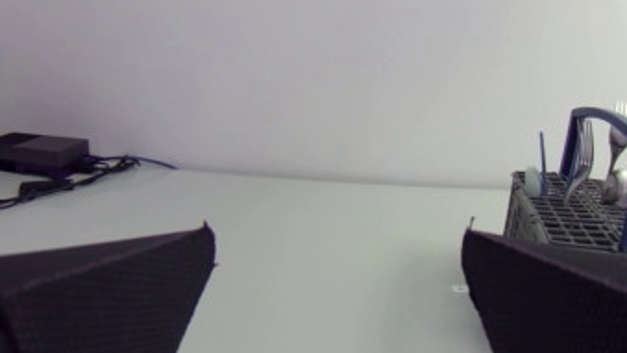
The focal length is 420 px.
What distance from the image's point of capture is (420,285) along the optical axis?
0.46m

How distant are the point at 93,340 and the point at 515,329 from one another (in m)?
0.08

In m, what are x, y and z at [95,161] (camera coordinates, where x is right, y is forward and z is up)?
(-0.451, 0.783, 0.020)

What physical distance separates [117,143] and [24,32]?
0.37 metres

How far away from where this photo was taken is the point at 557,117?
2.484 ft

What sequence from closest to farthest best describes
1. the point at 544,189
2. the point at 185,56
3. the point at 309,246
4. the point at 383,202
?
the point at 544,189 → the point at 309,246 → the point at 383,202 → the point at 185,56

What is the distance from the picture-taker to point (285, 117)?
79.6cm

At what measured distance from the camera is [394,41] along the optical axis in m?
0.74

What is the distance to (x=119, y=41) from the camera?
0.77m

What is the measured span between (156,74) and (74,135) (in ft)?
0.86

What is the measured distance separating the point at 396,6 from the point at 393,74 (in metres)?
0.13

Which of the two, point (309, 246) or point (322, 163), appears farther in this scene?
point (322, 163)

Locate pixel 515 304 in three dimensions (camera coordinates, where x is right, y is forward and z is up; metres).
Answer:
(0.041, 0.077, -0.028)

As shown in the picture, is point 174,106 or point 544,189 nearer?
point 544,189

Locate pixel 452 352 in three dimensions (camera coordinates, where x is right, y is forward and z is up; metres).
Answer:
(0.122, 0.343, -0.162)

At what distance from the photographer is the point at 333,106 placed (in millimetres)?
783

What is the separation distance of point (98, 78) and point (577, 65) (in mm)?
1015

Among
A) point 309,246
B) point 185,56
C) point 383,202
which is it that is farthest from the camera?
point 185,56

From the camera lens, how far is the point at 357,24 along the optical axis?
733 millimetres

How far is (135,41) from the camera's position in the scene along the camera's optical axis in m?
0.77

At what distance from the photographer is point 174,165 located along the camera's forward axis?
0.84m

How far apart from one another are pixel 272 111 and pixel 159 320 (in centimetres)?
74.0

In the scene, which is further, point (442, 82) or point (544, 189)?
point (442, 82)
